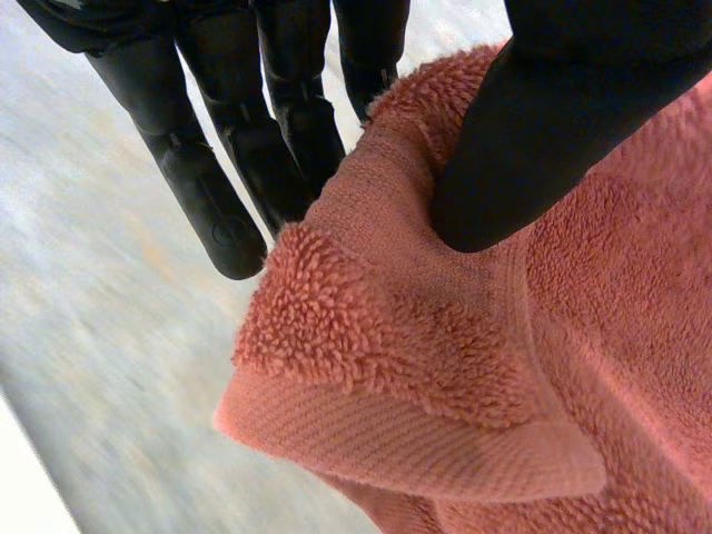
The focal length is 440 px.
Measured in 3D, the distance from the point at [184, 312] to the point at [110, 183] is 20.0 centimeters.
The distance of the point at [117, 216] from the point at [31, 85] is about 23.4 centimeters.
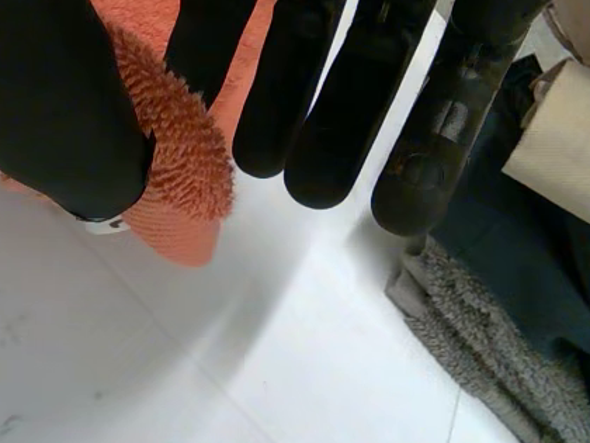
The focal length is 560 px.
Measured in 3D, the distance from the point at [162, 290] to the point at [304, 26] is 9.1 centimeters.
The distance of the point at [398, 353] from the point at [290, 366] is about 6.5 centimeters.
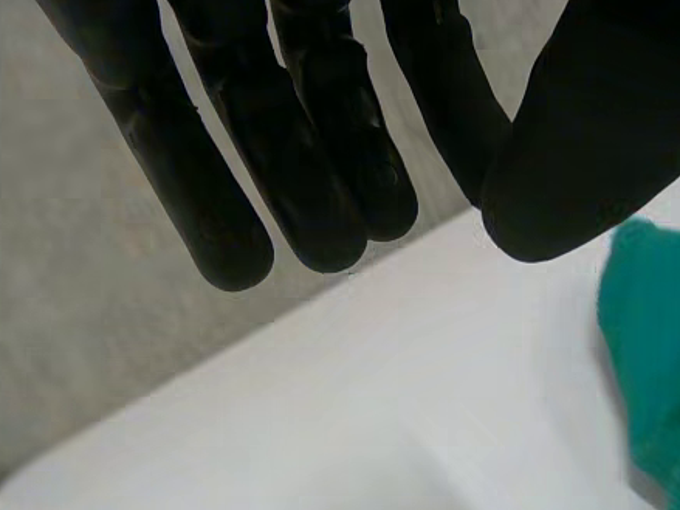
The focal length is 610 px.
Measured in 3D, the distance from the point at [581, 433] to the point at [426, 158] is 46.5 centimeters.
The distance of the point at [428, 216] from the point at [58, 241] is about 40.0 centimeters.
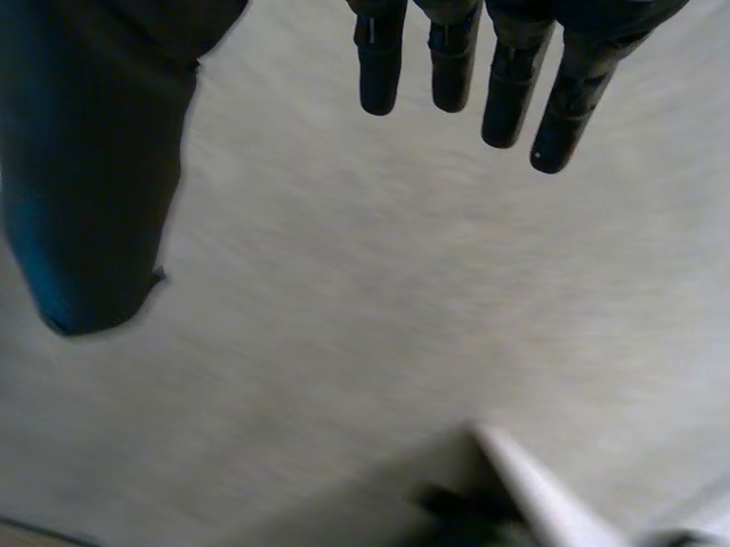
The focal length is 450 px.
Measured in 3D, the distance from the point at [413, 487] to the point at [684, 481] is 89.8 centimeters.
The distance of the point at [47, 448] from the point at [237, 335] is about 39.5 centimeters.
